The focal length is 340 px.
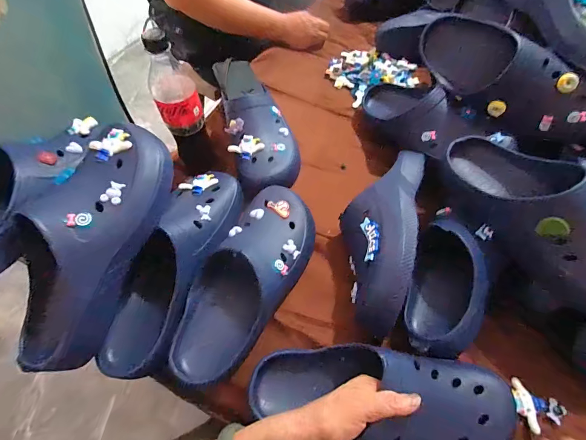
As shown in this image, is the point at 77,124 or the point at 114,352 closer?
the point at 114,352

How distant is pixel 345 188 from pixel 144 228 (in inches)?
13.12

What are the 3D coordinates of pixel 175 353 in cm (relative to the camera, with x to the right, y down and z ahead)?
(-13.8, 15.9, 43.1)

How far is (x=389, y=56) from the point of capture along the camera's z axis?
0.771m

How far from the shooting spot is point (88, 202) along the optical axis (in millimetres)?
389

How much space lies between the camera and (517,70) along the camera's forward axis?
18.04 inches

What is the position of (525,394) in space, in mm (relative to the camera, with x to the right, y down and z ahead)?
(287, 213, 408)

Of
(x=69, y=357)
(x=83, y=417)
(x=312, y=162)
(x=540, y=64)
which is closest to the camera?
(x=69, y=357)

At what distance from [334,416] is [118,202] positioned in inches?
12.39

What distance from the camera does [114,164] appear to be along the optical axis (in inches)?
16.26

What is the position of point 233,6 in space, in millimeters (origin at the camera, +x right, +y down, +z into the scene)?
(-125, -456, 721)

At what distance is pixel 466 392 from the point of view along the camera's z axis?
1.181 ft

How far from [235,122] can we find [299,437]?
17.87 inches

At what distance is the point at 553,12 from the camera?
0.464 meters

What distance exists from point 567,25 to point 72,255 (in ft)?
2.284

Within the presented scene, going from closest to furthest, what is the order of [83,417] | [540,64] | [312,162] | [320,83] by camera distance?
1. [540,64]
2. [312,162]
3. [320,83]
4. [83,417]

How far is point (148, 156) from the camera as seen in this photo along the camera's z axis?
41.9cm

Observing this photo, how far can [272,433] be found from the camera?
0.333 meters

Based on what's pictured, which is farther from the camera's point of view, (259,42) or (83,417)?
(83,417)

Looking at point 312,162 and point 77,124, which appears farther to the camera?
point 312,162

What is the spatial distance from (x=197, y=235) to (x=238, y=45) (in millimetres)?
556

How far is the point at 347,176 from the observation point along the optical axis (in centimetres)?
61.4

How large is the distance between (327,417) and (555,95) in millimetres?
514
